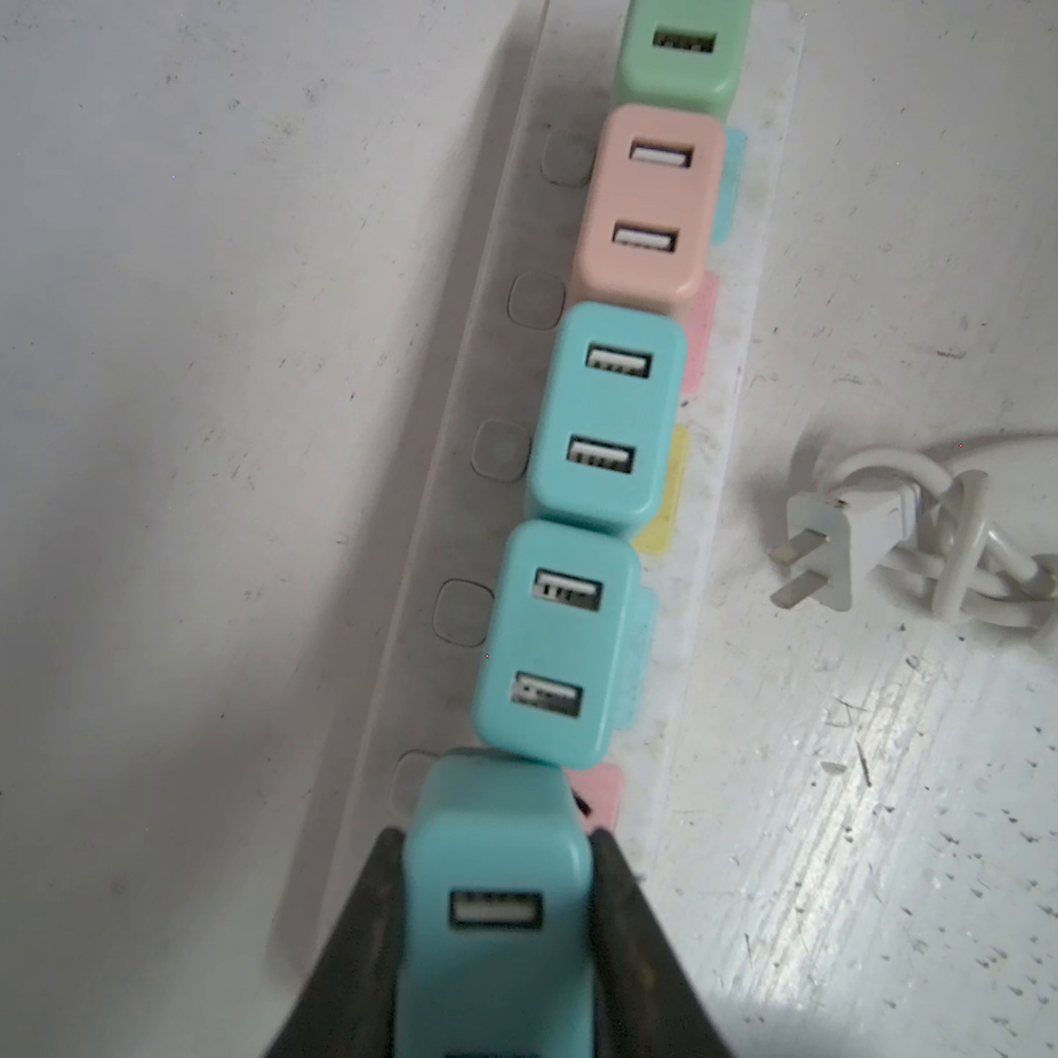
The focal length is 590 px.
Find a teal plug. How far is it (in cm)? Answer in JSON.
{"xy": [498, 953], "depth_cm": 7.9}
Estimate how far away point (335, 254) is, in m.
0.207
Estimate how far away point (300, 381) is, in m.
0.201
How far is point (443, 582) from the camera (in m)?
0.157
